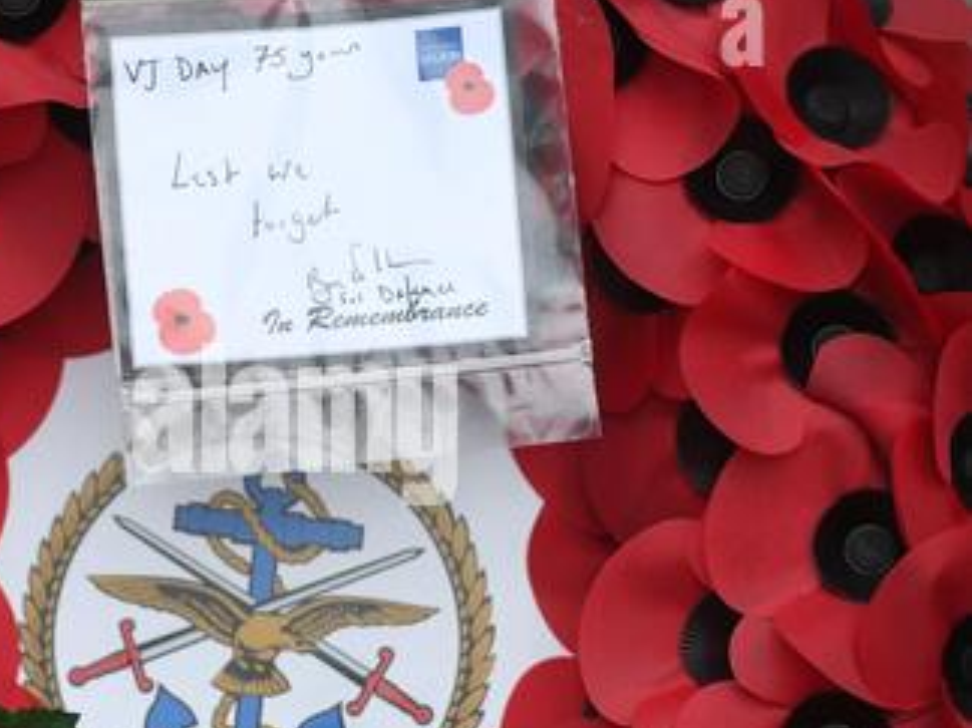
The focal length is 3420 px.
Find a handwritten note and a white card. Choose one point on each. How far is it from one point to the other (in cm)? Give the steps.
Handwritten note: pixel (317, 191), depth ≈ 82.8 cm
White card: pixel (185, 669), depth ≈ 84.1 cm
Gap in the image plane ≈ 12.1 cm
Depth gap = 84.1 - 82.8 = 1.3 cm
Straight-line distance = √(gap in the image plane² + depth gap²) = √(12.1² + 1.3²) = 12.2 cm
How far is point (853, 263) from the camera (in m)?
0.83
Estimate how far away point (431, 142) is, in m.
0.83
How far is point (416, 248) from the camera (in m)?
0.83
